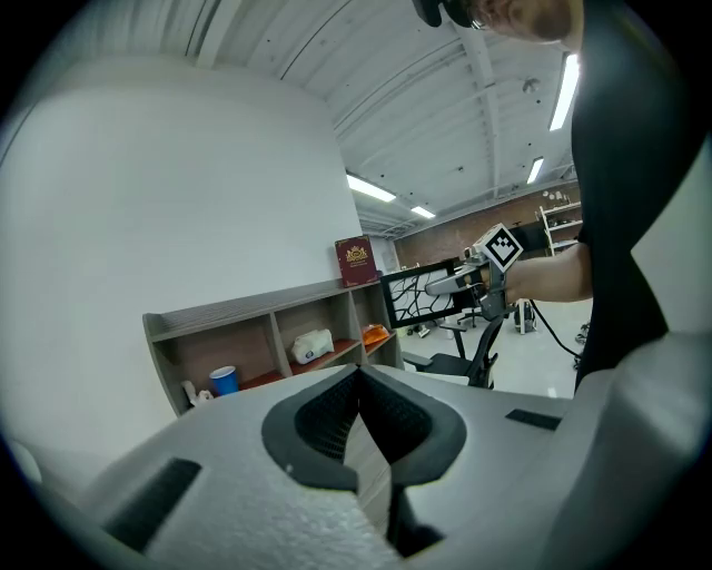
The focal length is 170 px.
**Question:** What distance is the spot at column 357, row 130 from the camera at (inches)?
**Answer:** 60.6

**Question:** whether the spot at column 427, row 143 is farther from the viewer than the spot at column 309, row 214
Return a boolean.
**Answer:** True

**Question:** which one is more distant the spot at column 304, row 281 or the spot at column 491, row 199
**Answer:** spot at column 491, row 199

